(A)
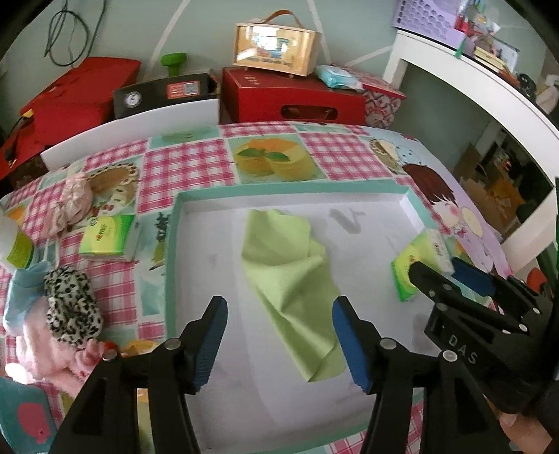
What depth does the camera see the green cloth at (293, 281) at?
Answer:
approximately 15.7 centimetres
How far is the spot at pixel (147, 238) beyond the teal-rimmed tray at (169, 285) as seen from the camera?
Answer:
approximately 4.9 centimetres
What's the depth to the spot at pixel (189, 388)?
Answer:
approximately 5.6 centimetres
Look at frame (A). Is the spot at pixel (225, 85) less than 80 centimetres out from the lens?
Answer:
yep
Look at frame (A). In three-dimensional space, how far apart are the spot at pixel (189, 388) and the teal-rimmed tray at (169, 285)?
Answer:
approximately 11.1 centimetres
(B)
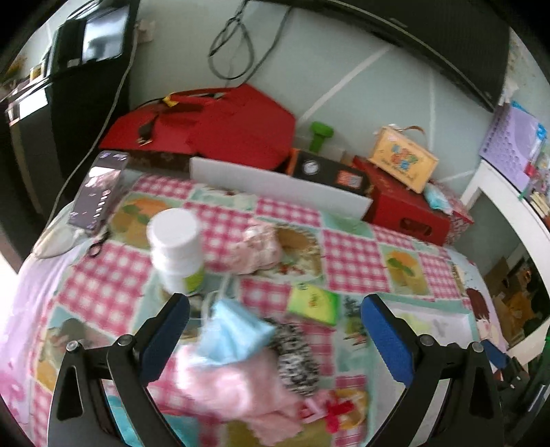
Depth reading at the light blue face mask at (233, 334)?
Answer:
approximately 15.7 centimetres
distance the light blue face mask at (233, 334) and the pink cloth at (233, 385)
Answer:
approximately 4.9 centimetres
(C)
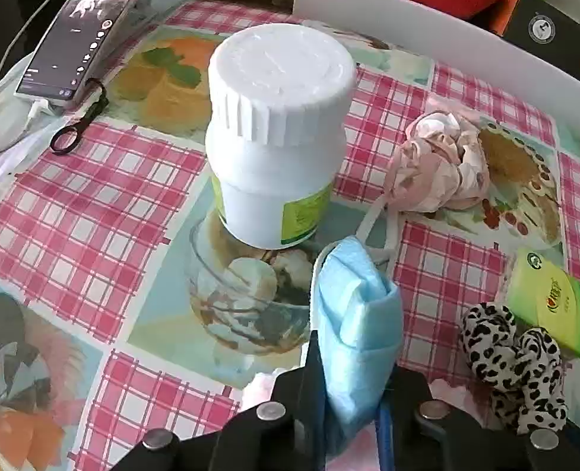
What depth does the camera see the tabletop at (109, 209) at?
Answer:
approximately 19.3 centimetres
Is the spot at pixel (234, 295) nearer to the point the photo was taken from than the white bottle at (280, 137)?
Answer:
nope
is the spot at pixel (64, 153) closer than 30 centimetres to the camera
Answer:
yep
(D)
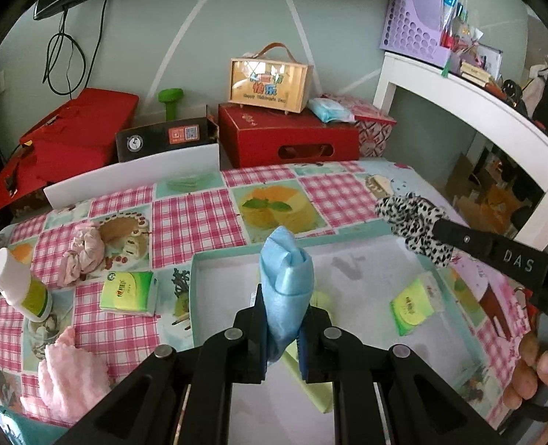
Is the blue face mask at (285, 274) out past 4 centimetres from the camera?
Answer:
yep
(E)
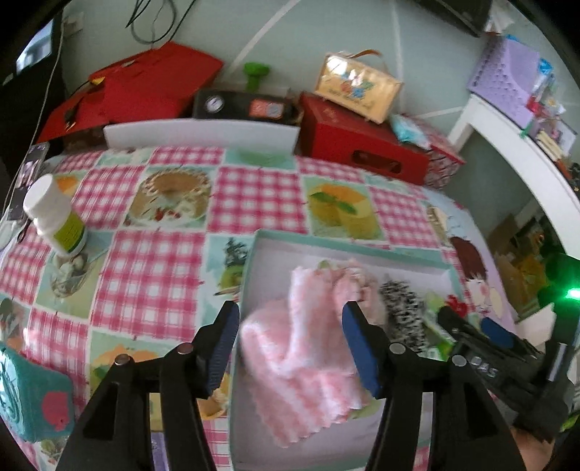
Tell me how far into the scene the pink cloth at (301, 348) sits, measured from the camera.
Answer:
approximately 13.3 centimetres
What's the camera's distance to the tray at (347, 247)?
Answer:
approximately 24.6 centimetres
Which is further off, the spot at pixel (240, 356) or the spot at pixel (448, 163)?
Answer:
the spot at pixel (448, 163)
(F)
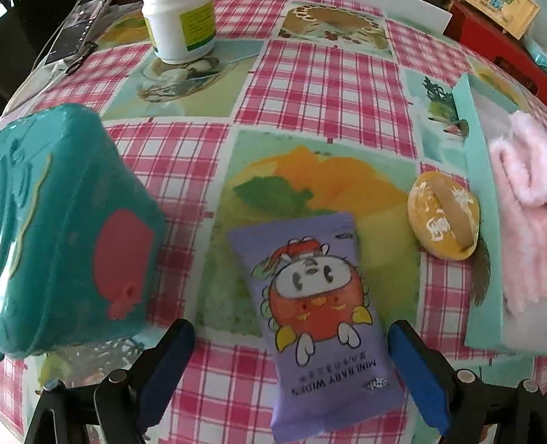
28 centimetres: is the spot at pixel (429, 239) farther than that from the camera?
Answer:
nope
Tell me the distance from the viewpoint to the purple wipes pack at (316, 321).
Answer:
approximately 9.8 centimetres
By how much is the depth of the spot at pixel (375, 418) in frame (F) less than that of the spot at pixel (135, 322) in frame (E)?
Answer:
7.5 centimetres
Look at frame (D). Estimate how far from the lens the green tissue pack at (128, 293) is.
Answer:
approximately 19.1 centimetres
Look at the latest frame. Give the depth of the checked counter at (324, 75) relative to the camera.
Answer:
approximately 18.0 centimetres
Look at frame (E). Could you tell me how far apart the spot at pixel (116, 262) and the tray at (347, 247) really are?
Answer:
approximately 26.5 centimetres
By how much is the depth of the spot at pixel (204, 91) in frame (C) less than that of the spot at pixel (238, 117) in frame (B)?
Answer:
14.5 centimetres
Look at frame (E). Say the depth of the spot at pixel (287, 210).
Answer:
approximately 28.9 centimetres
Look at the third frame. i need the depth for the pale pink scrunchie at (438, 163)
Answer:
approximately 18.1 centimetres
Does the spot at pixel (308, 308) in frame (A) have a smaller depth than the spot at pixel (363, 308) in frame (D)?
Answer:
yep
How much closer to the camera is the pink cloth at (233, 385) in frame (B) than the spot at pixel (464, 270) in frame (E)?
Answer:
16.7 centimetres
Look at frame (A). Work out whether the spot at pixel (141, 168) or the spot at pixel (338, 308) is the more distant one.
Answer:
the spot at pixel (141, 168)
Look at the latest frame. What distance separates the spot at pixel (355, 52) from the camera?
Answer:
approximately 19.8 centimetres
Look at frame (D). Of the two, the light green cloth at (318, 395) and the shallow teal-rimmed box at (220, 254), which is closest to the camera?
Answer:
the light green cloth
